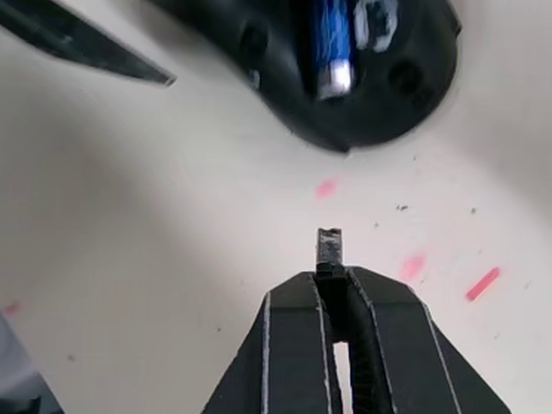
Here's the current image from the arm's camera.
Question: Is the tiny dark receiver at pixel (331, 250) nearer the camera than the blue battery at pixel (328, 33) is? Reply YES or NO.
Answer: YES

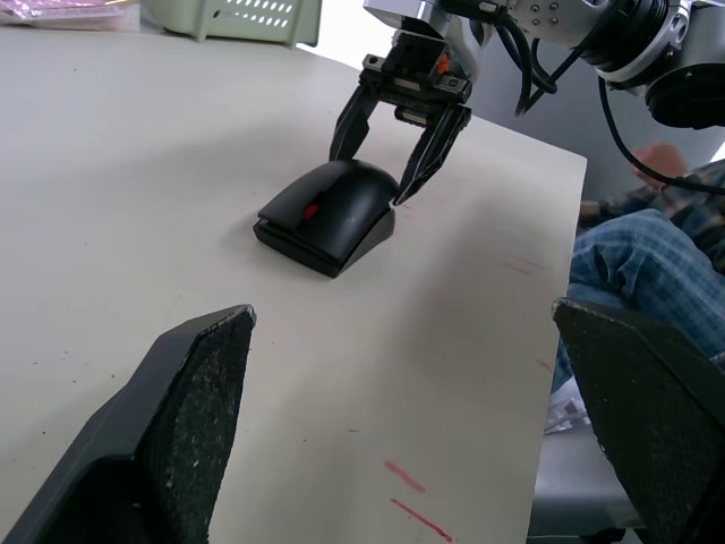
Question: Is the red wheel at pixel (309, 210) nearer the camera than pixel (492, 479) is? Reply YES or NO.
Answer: NO

